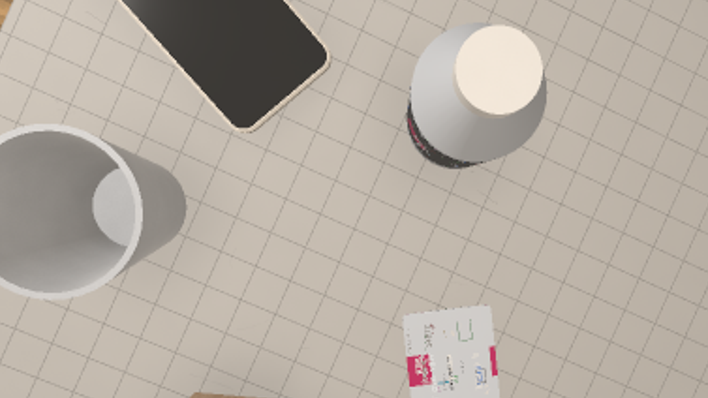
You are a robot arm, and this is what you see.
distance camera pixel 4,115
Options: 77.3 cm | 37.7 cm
37.7 cm
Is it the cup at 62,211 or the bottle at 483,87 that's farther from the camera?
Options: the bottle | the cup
the cup
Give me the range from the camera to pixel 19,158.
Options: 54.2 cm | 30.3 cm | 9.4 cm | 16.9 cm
30.3 cm
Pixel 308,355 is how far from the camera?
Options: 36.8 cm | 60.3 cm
36.8 cm
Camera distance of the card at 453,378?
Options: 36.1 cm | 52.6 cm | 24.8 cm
36.1 cm
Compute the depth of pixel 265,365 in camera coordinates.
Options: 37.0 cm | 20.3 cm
37.0 cm
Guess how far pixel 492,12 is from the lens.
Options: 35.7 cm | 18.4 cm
35.7 cm
